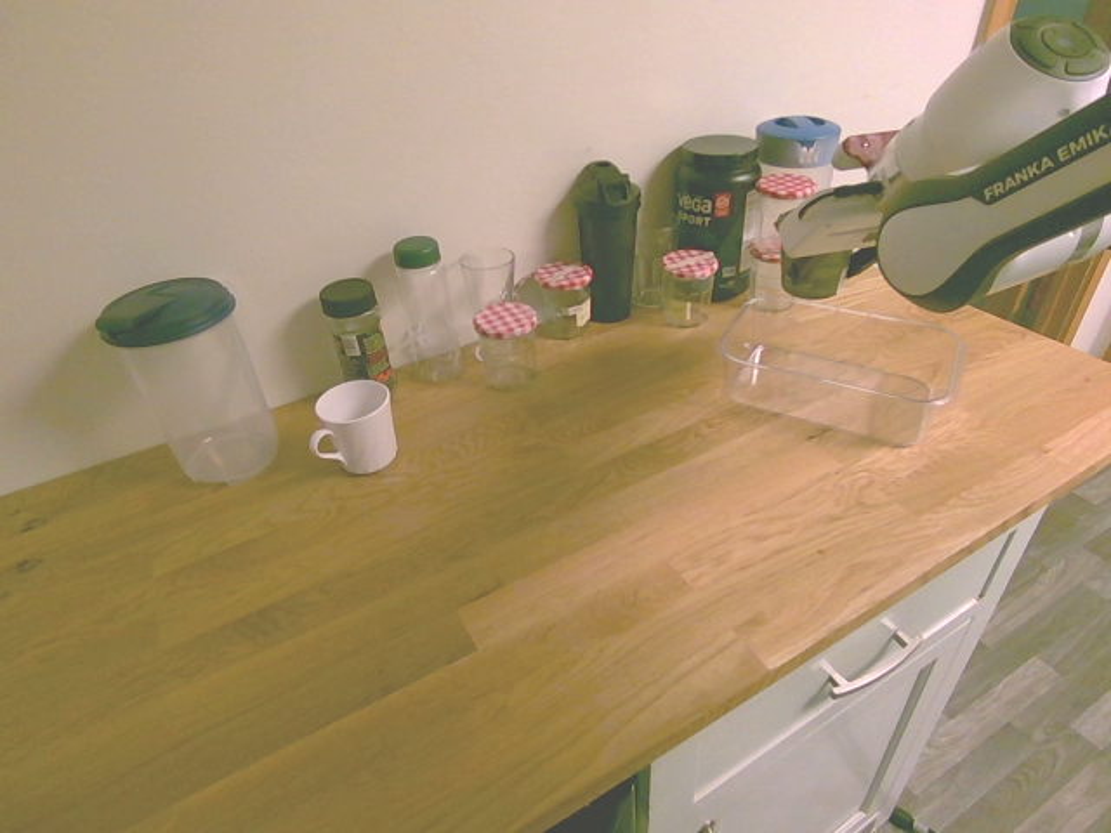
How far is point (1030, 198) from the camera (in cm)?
41.3
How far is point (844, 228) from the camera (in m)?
0.65
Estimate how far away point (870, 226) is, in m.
0.66
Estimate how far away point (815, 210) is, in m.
0.62
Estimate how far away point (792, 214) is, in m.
0.66
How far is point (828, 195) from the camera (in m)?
0.61
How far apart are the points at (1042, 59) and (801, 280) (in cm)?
32.6
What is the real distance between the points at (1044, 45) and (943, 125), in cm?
7.7
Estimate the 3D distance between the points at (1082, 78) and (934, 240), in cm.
13.9
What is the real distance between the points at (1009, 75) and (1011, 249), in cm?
13.8
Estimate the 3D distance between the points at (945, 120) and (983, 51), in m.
0.05
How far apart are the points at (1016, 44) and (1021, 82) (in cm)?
2.6
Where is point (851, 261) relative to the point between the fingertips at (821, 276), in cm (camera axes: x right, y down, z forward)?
3.0, -1.6, -1.1
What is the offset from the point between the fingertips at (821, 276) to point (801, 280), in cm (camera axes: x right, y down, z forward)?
-3.5, 1.0, -2.9
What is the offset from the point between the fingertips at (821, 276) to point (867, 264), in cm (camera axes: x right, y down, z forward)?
3.7, -0.6, -3.6
